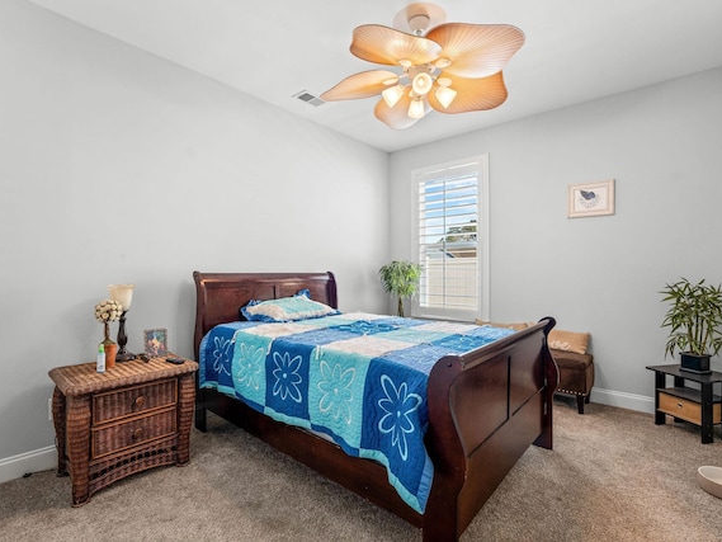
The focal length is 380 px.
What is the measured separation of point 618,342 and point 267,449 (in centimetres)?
329

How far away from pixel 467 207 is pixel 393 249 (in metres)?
1.20

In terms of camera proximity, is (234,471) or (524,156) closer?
(234,471)

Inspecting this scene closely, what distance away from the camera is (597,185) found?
3.73m

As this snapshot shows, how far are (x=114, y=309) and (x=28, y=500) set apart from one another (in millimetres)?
1111

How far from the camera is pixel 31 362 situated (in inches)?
96.1

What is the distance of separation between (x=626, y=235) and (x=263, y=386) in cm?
348

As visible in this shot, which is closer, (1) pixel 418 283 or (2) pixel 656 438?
(2) pixel 656 438

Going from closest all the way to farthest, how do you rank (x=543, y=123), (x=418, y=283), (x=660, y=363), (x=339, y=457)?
(x=339, y=457), (x=660, y=363), (x=543, y=123), (x=418, y=283)

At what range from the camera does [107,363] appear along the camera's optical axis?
2.40 metres

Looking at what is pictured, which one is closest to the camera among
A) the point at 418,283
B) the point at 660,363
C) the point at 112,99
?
the point at 112,99

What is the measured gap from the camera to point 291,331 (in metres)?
2.77

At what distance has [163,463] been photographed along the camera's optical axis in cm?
242

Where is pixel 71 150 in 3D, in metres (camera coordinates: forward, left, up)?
(2.63, 1.98, 0.83)

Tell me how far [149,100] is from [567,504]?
394 centimetres

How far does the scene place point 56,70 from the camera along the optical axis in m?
2.57

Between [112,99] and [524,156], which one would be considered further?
[524,156]

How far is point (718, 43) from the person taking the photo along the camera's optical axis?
2853 millimetres

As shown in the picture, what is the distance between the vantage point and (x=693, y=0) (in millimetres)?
2396

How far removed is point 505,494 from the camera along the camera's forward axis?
2162mm

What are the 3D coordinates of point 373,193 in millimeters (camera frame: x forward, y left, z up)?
(5200, -171, 1050)

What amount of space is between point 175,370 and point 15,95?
2.00 metres

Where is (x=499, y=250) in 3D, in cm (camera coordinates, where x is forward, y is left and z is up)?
(441, -159, 23)
